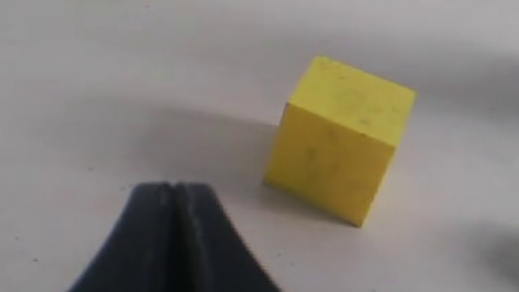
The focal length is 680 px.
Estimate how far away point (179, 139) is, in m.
0.424
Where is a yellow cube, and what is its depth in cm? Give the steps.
Position in the image: (343, 140)
Edges: (311, 203), (363, 72)
Span in pixels = √((363 − 311)² + (203 − 72)²) = 141 px
Actual span ≈ 8.1 cm
Distance from the camera = focal length × actual span ÷ span in pixels = 680 × 8.1 ÷ 141 = 39.1 cm
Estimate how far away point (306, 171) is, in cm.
38.4
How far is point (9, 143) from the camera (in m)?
0.398
